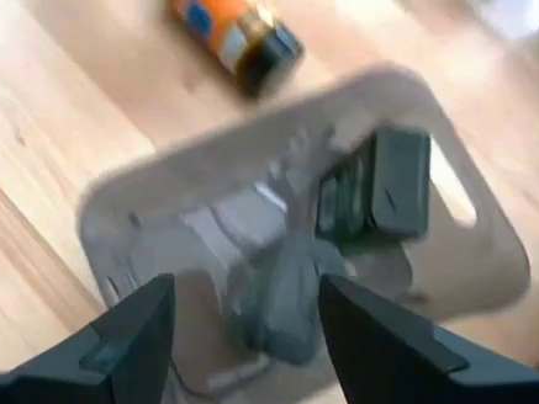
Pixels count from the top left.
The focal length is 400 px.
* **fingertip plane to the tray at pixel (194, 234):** 6 in
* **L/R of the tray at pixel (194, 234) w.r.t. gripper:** Left
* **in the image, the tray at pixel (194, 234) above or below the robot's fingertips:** Above
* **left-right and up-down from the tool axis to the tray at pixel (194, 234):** Left: 1 in; down: 2 in
